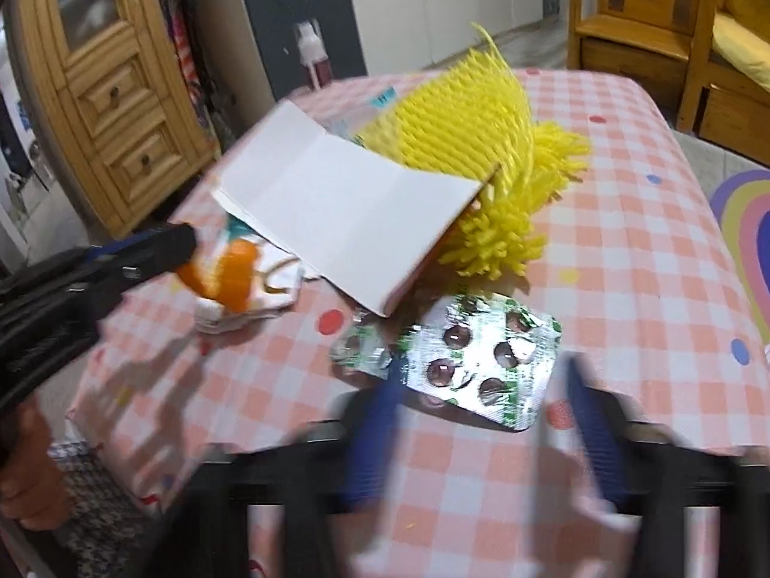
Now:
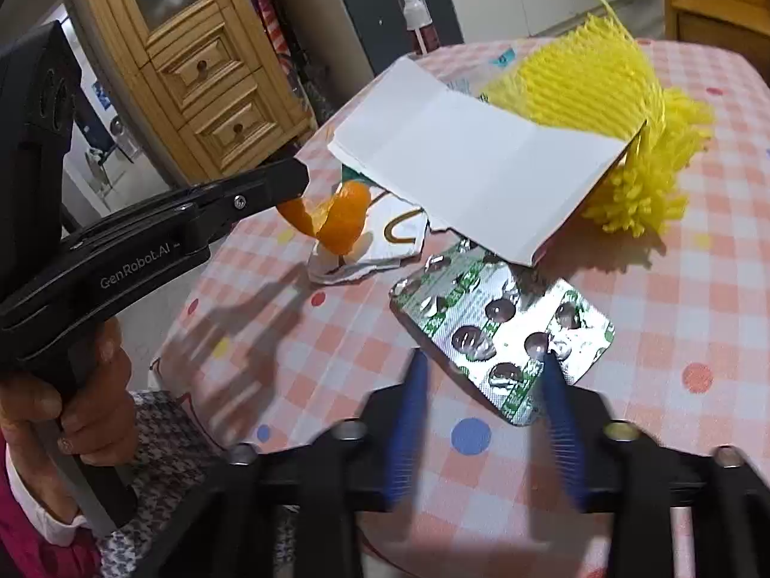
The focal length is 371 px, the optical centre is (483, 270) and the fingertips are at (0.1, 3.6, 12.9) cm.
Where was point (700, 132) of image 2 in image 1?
[574, 164]
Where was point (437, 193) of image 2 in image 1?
[311, 241]
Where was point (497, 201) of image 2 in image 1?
[362, 249]
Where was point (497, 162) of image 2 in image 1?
[365, 207]
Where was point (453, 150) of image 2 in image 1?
[327, 196]
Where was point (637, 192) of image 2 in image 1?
[491, 235]
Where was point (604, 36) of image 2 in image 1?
[483, 71]
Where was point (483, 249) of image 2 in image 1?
[349, 297]
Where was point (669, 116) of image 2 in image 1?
[539, 150]
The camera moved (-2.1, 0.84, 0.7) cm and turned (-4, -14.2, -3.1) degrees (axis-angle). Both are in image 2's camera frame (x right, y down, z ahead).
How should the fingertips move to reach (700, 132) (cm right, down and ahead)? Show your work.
In image 1: (574, 164)
Lens distortion: too large to triangulate
Estimated depth ≈ 19.2 cm
Right of the camera ≈ 13.6 cm
Down from the camera ≈ -8.6 cm
From the fingertips = (right, down, depth) - fingertips = (13.6, -8.6, 19.2) - (0.1, 3.6, 12.9) = (13.5, -12.2, 6.3) cm
Is that point where the fingertips would close? no
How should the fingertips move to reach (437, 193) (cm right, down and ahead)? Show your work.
In image 1: (311, 241)
Lens distortion: too large to triangulate
Estimated depth ≈ 20.6 cm
Right of the camera = (x - centre x) × depth / focal length = (437 - 483) × 20.6 / 371 = -2.6 cm
Down from the camera = (y - centre y) × depth / focal length = (193 - 270) × 20.6 / 371 = -4.3 cm
From the fingertips = (right, down, depth) - fingertips = (-2.6, -4.3, 20.6) - (0.1, 3.6, 12.9) = (-2.7, -7.9, 7.7) cm
Is that point where the fingertips would close? no
